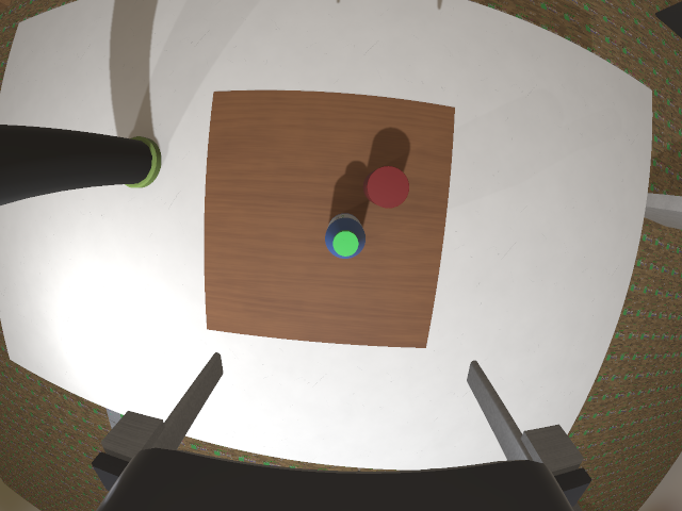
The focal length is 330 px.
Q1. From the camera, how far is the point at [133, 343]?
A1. 56.1 centimetres, roughly.

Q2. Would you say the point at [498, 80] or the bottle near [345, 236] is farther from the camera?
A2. The point at [498, 80], it's more distant.

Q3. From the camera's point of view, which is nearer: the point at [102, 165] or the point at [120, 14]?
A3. It's the point at [102, 165].

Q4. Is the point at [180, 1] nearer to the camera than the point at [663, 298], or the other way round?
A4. The point at [180, 1] is closer to the camera.

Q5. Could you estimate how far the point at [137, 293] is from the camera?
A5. Roughly 53.8 centimetres from the viewpoint.

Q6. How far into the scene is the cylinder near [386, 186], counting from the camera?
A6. Around 41.4 centimetres.

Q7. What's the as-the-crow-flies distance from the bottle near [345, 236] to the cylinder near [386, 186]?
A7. Around 8.9 centimetres, point to point.

